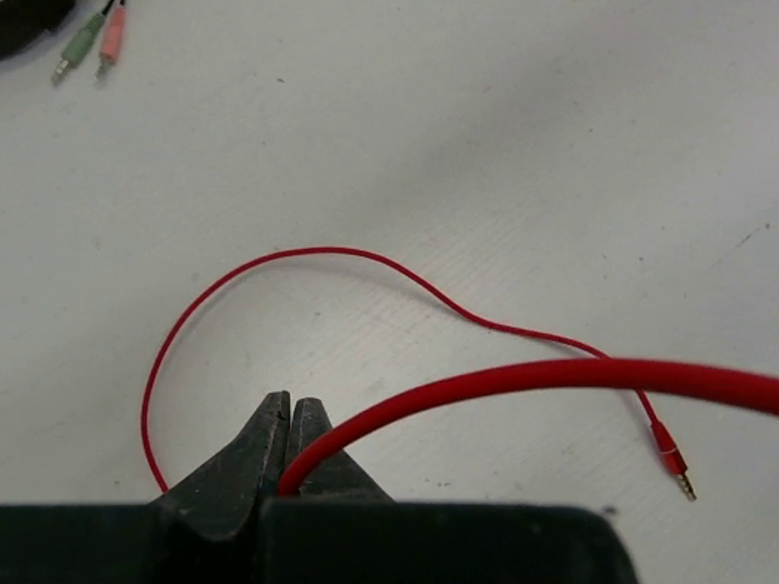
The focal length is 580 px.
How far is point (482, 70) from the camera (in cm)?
30.9
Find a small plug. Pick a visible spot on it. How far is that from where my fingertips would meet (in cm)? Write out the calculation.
Where the fingertips would meet: at (295, 410), depth ≈ 14.9 cm
Small plug: at (82, 42), depth ≈ 30.6 cm
Forward = object depth - fingertip depth = 30.6 - 14.9 = 15.7 cm
Right of the fingertips ≈ -11.9 cm
Down from the fingertips ≈ -17.8 cm
Straight-line distance = √(forward² + right² + down²) = √(15.7² + (-11.9)² + (-17.8)²) = 26.6 cm
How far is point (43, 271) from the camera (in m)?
0.285
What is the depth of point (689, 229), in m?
0.289
